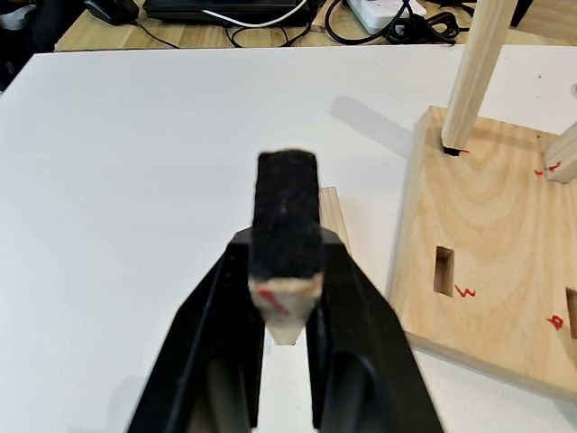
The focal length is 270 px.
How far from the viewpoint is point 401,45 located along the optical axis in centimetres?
39.7

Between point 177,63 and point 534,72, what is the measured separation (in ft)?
1.587

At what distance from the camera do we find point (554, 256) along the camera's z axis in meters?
0.199

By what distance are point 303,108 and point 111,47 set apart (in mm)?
314

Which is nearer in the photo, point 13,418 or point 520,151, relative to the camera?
point 13,418

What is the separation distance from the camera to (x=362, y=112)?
0.320 metres

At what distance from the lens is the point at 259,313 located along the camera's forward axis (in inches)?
2.64

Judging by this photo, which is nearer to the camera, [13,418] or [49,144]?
[13,418]

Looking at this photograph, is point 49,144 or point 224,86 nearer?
point 49,144

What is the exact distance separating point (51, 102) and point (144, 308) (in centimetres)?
29.4

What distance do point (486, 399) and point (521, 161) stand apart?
20.2 centimetres

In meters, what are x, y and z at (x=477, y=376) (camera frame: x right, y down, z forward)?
(0.127, 0.102, 0.182)

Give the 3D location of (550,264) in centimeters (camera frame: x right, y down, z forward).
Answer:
(19.0, 2.9, 19.6)

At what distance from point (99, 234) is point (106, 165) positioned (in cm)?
8.1

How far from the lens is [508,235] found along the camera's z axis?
0.208 m

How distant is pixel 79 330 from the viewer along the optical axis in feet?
0.628

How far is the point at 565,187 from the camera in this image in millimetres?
233

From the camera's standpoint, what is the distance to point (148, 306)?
0.201 metres

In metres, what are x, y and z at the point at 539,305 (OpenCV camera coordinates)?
(0.168, 0.054, 0.181)

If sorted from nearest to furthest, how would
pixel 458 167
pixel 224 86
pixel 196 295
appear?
pixel 196 295
pixel 458 167
pixel 224 86

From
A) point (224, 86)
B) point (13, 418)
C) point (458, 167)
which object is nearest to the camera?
point (13, 418)

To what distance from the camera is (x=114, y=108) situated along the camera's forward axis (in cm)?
31.7

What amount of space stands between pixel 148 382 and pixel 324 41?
483mm
